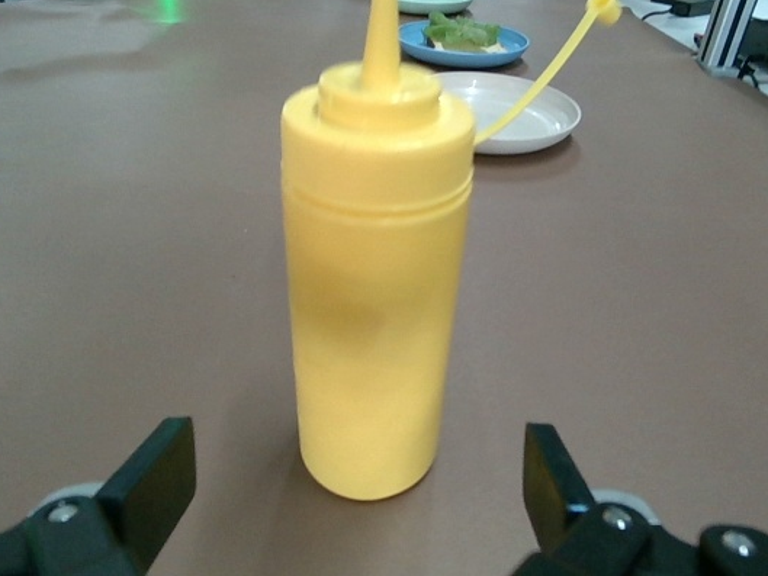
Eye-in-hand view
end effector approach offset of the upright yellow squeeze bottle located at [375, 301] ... 0.6 in
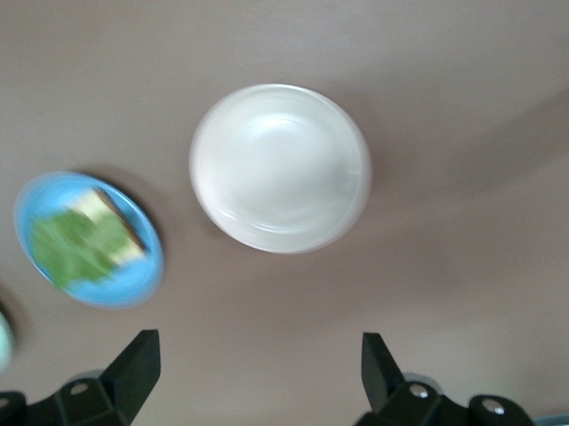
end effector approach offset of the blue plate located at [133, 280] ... 12.7 in
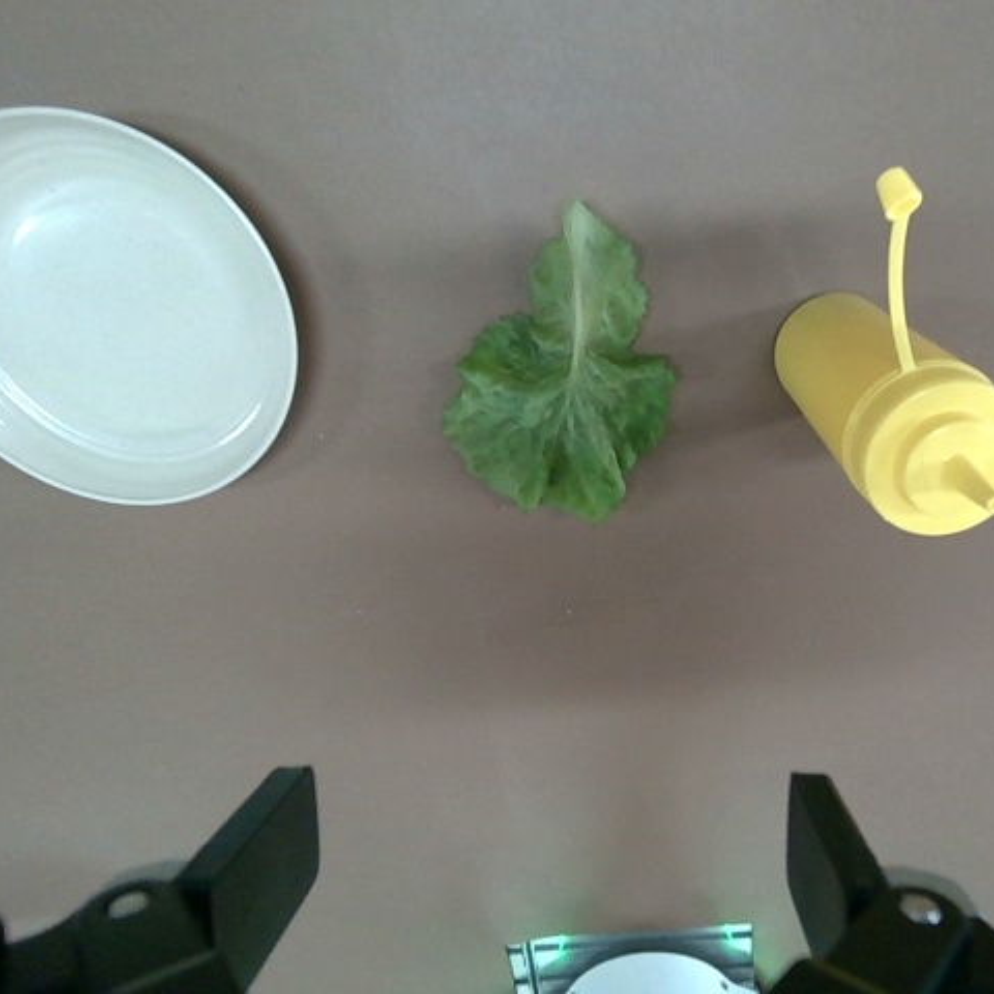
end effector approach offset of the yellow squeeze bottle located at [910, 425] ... 5.1 in
